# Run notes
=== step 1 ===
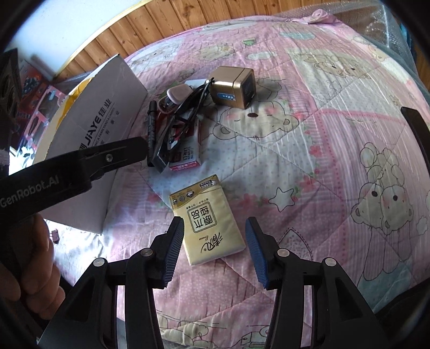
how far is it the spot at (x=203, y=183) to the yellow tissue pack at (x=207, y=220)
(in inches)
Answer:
Approximately 1.4 inches.
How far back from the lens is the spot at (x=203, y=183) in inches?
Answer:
6.3 inches or so.
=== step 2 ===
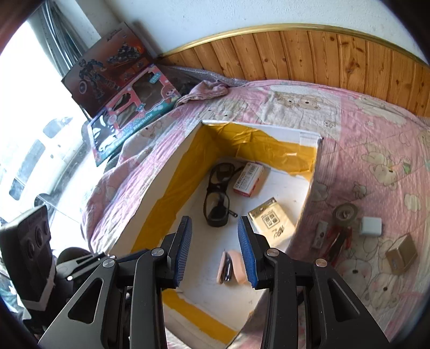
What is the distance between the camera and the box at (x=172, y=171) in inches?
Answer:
11.6 inches, roughly.
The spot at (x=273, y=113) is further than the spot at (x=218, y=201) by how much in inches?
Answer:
The spot at (x=273, y=113) sits 3.7 inches further back.
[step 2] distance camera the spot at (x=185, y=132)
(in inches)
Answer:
About 21.2 inches from the camera.
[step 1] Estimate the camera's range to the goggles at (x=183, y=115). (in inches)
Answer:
That's 8.2 inches.
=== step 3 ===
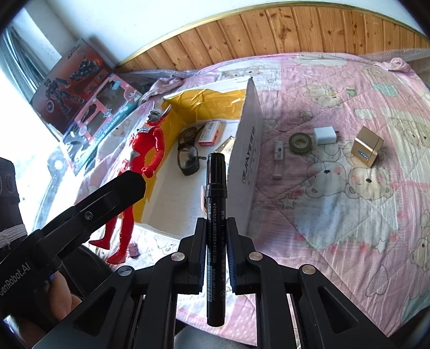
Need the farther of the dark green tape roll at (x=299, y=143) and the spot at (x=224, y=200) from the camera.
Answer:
It would be the dark green tape roll at (x=299, y=143).
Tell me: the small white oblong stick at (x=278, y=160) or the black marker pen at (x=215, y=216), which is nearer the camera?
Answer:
The black marker pen is in front.
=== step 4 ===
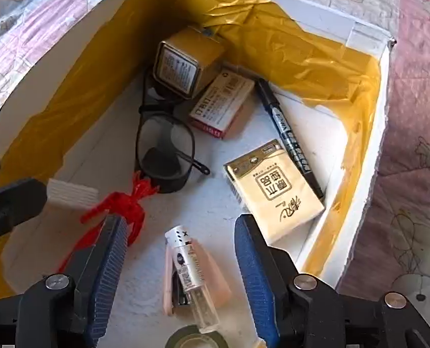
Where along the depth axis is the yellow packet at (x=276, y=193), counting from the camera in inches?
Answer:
9.7 inches.
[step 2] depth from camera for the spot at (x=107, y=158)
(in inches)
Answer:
23.4 inches.
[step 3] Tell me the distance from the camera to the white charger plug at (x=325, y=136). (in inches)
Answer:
Roughly 11.0 inches.
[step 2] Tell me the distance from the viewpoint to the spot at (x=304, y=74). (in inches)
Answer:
I'd say 16.1 inches.
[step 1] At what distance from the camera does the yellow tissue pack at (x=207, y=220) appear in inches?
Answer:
The camera is 5.7 inches from the yellow tissue pack at (x=207, y=220).
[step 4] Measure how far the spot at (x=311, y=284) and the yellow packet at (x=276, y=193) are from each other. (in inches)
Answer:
It's about 6.6 inches.
